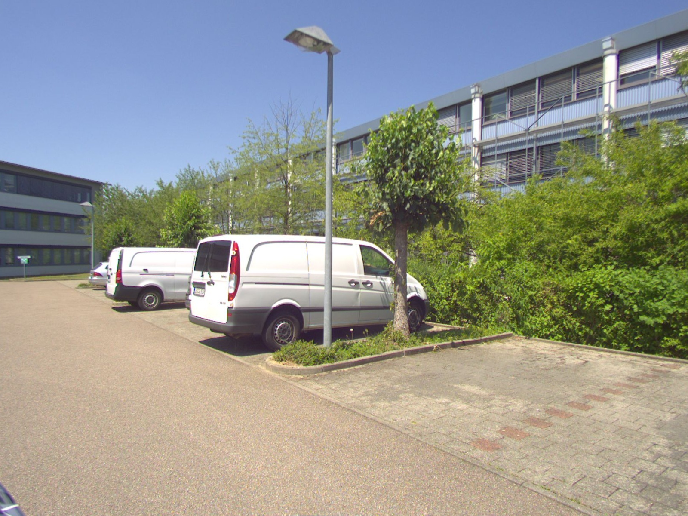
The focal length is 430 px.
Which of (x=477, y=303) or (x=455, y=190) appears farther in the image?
(x=477, y=303)

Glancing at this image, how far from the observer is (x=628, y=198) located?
7796 mm

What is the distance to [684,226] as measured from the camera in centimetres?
730

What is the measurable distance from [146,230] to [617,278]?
3387 centimetres

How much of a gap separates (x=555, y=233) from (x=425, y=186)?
4753 mm

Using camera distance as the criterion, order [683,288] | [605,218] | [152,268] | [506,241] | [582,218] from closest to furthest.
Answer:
[683,288], [605,218], [582,218], [506,241], [152,268]

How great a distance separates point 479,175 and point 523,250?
19.8 ft

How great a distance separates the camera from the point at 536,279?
874 centimetres

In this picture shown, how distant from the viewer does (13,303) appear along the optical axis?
1502 cm

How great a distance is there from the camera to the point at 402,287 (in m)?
7.08

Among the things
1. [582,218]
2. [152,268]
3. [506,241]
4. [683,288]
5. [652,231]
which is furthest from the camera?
[152,268]

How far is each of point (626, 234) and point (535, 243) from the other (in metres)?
2.34

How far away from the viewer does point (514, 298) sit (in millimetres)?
8967

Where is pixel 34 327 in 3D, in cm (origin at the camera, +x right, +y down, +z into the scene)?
(-712, 156, 943)

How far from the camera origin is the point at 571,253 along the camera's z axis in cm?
841

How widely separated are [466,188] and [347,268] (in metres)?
2.41

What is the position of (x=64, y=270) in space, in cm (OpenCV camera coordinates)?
(-2860, 126, 4212)

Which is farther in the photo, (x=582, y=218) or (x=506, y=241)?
(x=506, y=241)

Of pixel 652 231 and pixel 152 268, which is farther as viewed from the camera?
pixel 152 268

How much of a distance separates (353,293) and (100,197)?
38.3 m

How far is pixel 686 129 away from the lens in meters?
7.62

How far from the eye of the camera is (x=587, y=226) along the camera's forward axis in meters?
8.57

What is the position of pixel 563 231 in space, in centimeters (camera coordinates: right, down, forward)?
(451, -54, 918)
